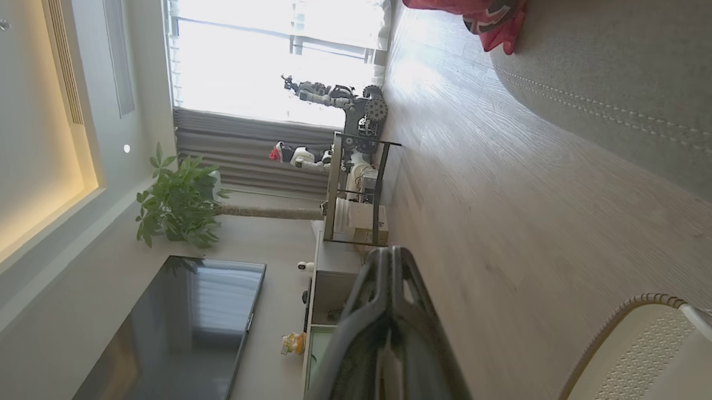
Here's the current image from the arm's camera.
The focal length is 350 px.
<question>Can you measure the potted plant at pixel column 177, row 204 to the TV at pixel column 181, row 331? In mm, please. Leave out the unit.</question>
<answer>1576</answer>
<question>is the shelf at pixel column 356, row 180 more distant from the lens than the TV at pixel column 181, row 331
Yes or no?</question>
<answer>yes</answer>
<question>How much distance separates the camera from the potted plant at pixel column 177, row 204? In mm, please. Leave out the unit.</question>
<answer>3649</answer>
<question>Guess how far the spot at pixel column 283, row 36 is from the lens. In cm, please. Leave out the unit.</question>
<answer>372.7</answer>
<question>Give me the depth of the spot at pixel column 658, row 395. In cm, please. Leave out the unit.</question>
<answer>39.2</answer>
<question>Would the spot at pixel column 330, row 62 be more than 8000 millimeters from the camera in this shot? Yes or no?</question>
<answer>no</answer>
